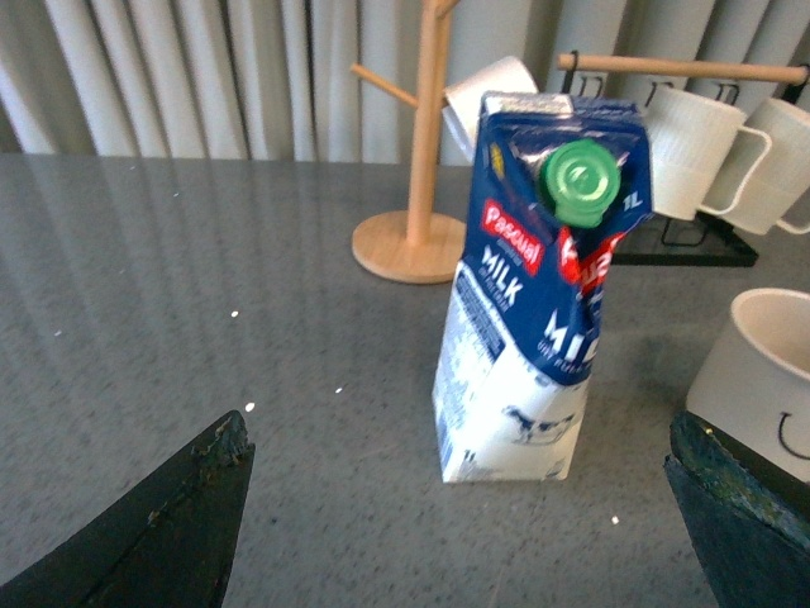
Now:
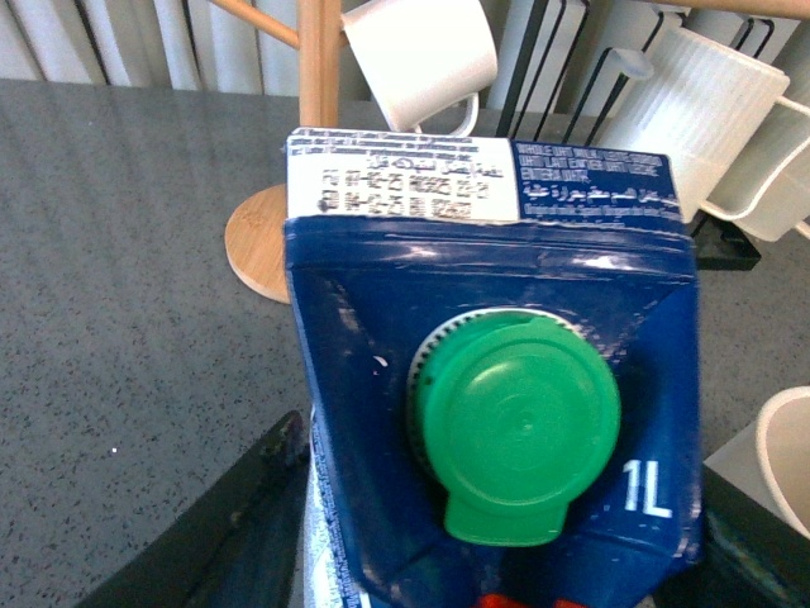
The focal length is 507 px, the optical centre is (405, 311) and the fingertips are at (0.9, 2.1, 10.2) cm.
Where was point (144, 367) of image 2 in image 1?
[309, 315]
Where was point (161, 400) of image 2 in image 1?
[322, 333]
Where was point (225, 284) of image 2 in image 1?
[355, 272]
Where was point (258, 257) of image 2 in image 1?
[378, 253]
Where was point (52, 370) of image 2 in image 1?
[250, 315]
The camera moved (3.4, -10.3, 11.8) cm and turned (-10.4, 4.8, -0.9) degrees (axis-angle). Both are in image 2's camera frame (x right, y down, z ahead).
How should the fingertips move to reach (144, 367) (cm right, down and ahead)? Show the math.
Same point in image 1: (309, 315)
Lens distortion: small
With the camera's turn undone = (309, 315) rotated by (10.4, -4.8, 0.9) degrees = (263, 219)
Disparity in y = 219 − 367 = -148 px
Pixels from centre = 219 − 311 = -92 px
Depth = (focal length × move down − pixels from centre × move ahead) / disparity = (507 × (-10.3) − (-92) × 11.8) / (-148) = (-5222.1 − (-1085.6)) / (-148) = -4136.5 / (-148) = 27.9 cm
Right of the camera = (x − centre x) × depth / focal length = (144 − 405) × 27.9 / 507 = -14.4 cm
Down from the camera = (y − centre y) × depth / focal length = (367 − 311) × 27.9 / 507 = 3.1 cm
Offset = (right, down, depth) − fingertips = (-14.4, 3.1, 27.9) − (0.9, 2.1, 10.2) = (-15.3, 1.0, 17.7) cm
Is that point where the fingertips would close? no
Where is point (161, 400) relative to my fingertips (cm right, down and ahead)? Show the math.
Same point in image 1: (322, 333)
Lens distortion: small
With the camera's turn undone = (322, 333) rotated by (10.4, -4.8, 0.9) degrees = (277, 238)
Disparity in y = 238 − 400 = -162 px
Pixels from centre = 238 − 311 = -73 px
Depth = (focal length × move down − pixels from centre × move ahead) / disparity = (507 × (-10.3) − (-73) × 11.8) / (-162) = (-5222.1 − (-861.4)) / (-162) = -4360.7 / (-162) = 26.9 cm
Right of the camera = (x − centre x) × depth / focal length = (161 − 405) × 26.9 / 507 = -12.9 cm
Down from the camera = (y − centre y) × depth / focal length = (400 − 311) × 26.9 / 507 = 4.7 cm
Offset = (right, down, depth) − fingertips = (-12.9, 4.7, 26.9) − (0.9, 2.1, 10.2) = (-13.8, 2.6, 16.7) cm
Is that point where the fingertips would close? no
